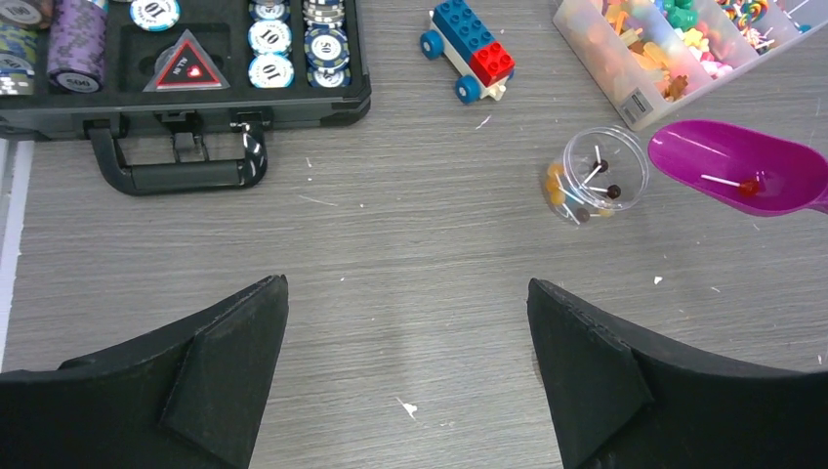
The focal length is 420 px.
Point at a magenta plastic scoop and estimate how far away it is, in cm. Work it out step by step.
Location: (763, 173)
Edge pixels: (730, 205), (752, 130)
Size in pixels = √((752 − 730)² + (205 − 130)²) = 78 px
Real size ≈ 6.2 cm
Distance from the camera = focal length × real size ÷ size in pixels = 420 × 6.2 ÷ 78 = 33.4 cm
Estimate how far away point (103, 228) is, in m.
0.37
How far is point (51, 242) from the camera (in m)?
0.36
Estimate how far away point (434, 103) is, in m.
0.45
